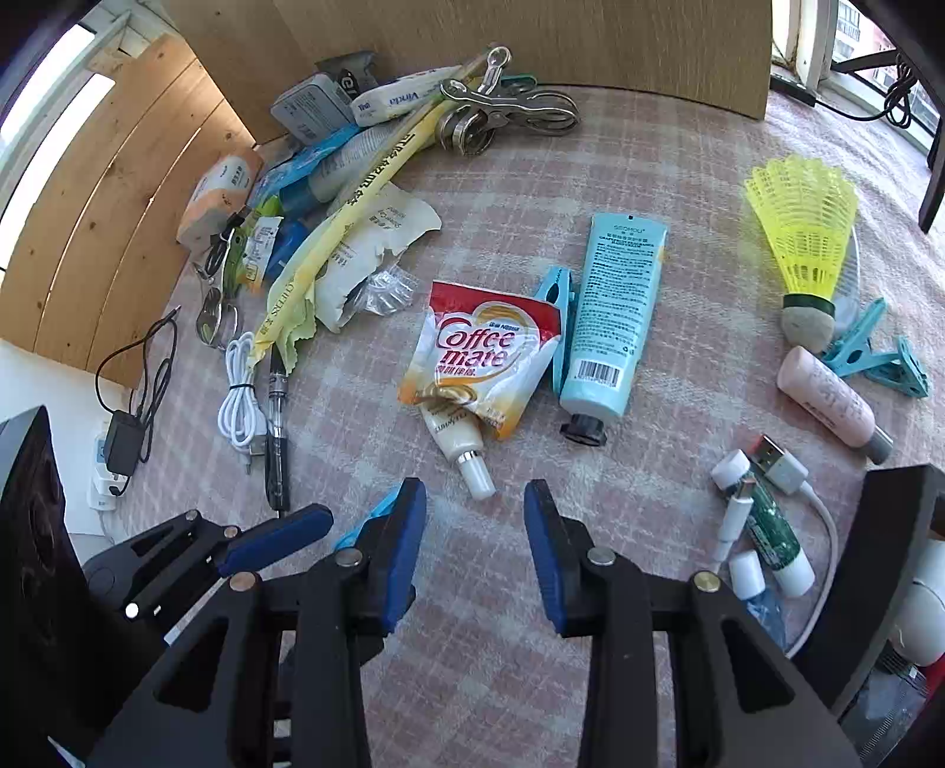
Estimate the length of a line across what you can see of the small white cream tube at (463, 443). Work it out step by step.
Physical span ≈ 1.7 cm
Endpoints: (444, 456), (480, 434)
Span in the image = sqrt((480 - 444)^2 + (456 - 434)^2) = 42 px
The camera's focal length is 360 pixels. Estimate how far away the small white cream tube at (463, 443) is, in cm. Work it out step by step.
Distance from the camera = focal length * physical span / span in the image = 360 * 1.7 / 42 = 14.6 cm
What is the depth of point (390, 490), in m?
0.164
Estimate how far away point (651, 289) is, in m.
0.133
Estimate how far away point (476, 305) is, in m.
0.151
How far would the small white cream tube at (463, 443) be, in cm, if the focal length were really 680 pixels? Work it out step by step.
Distance from the camera = focal length * physical span / span in the image = 680 * 1.7 / 42 = 27.5 cm
